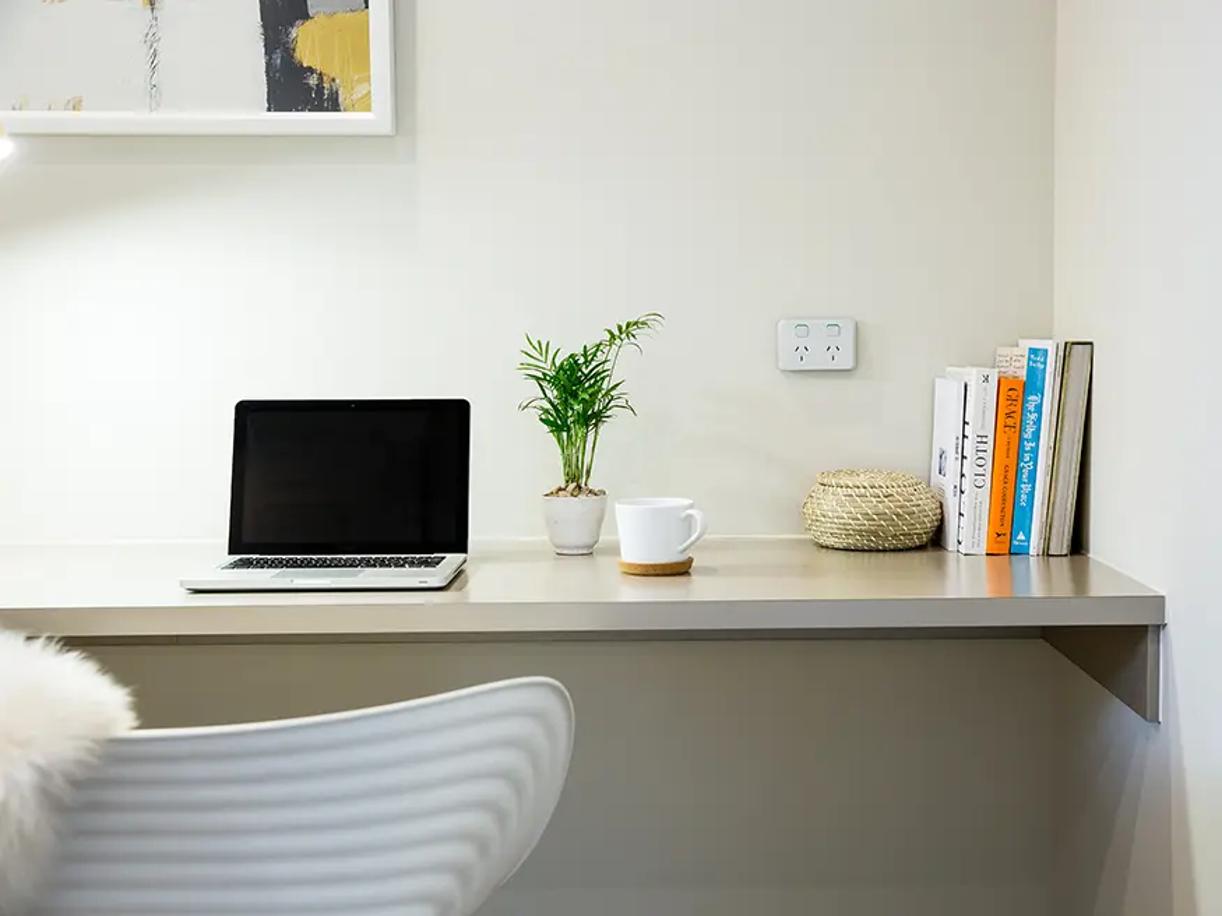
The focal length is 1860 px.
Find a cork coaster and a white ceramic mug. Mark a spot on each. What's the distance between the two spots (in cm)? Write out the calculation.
Cork coaster: at (657, 569), depth ≈ 242.5 cm
White ceramic mug: at (658, 529), depth ≈ 242.1 cm
Offset across the image ≈ 5.1 cm
Depth offset = 242.5 - 242.1 = 0.4 cm
Straight-line distance = sqrt(offset across the image^2 + depth offset^2) = sqrt(5.1^2 + 0.4^2) = 5.1 cm
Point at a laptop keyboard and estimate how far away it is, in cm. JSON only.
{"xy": [335, 562], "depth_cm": 247.0}
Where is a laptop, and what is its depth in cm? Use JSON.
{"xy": [347, 496], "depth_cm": 253.5}
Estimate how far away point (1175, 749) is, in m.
2.27
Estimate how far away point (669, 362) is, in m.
2.74
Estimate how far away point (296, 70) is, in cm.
269.6
